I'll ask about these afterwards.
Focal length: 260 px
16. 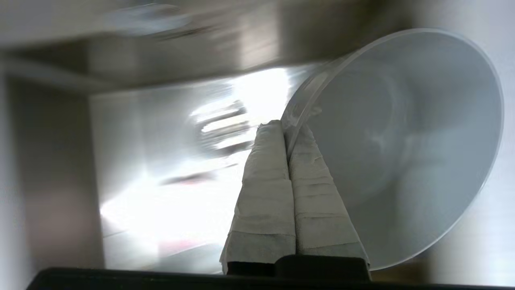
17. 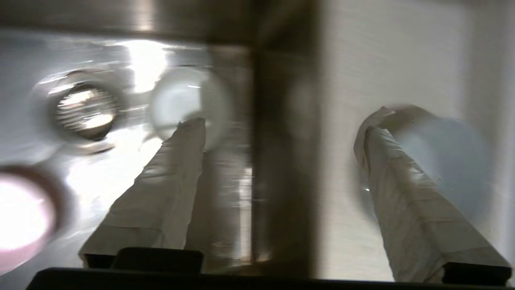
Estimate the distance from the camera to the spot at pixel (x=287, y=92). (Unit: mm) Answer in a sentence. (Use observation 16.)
The camera sees the spot at pixel (x=287, y=92) at a depth of 460 mm.
